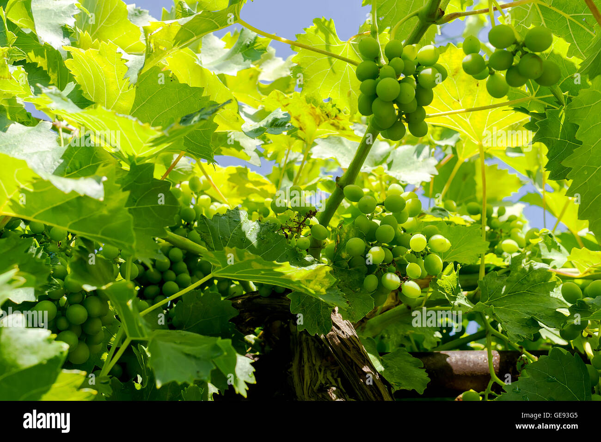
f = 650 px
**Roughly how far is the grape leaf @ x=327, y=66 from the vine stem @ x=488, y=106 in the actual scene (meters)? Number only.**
0.131

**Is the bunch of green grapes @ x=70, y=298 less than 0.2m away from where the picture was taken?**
No

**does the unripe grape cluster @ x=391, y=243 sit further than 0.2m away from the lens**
Yes

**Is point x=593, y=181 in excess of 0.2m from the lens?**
Yes

